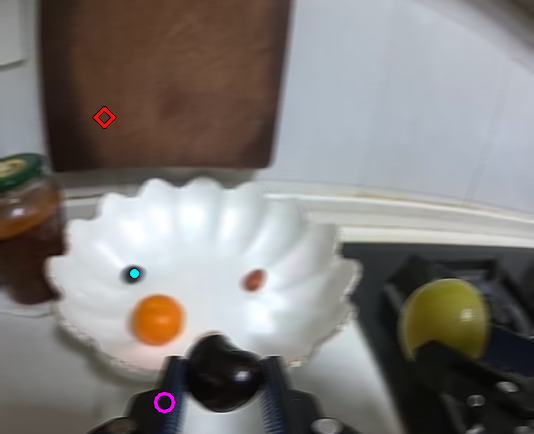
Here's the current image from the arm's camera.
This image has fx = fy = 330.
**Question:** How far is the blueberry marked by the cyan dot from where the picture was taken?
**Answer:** Looks like 12.4 inches.

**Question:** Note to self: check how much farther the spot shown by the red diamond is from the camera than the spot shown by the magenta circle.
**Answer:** Roughly 9.5 inches farther from the camera.

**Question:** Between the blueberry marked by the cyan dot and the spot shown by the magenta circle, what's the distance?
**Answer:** My estimate is 10.2 inches.

